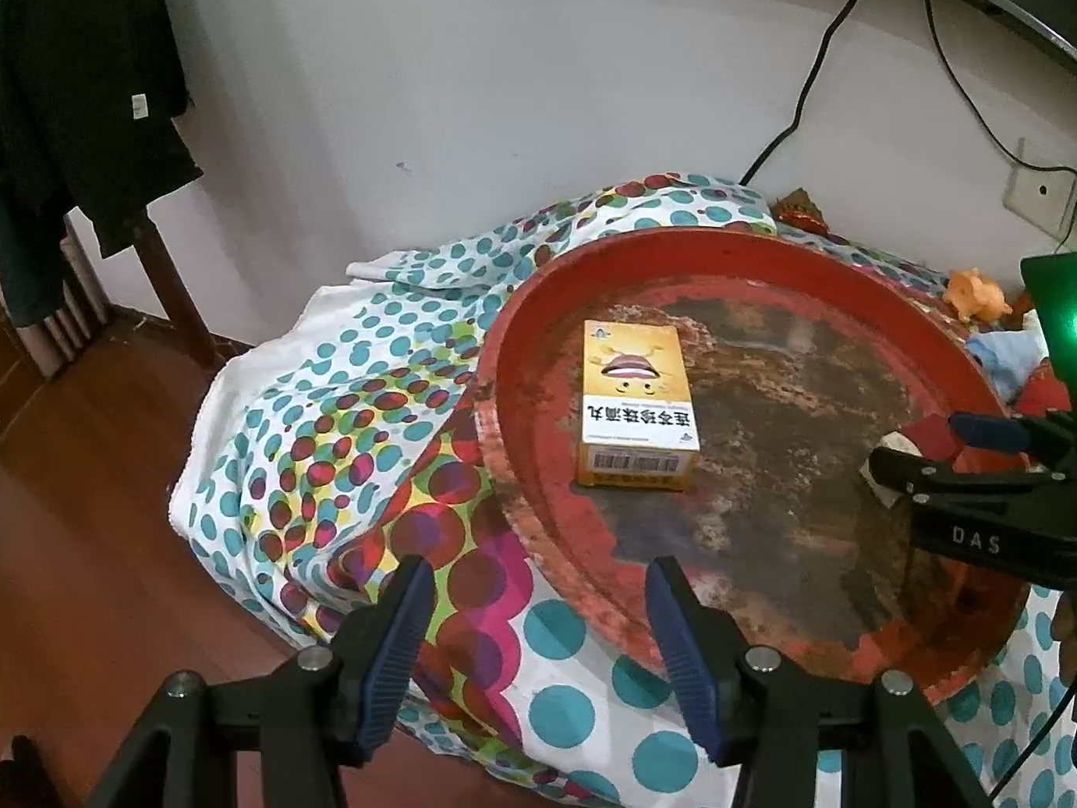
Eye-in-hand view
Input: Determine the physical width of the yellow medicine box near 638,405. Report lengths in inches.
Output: 2.0 in
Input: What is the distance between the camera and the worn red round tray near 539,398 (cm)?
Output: About 25.5 cm.
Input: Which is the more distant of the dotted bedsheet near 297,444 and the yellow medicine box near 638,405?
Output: Looks like the dotted bedsheet.
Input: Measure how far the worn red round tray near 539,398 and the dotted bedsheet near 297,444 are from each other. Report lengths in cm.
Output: I get 23.9 cm.
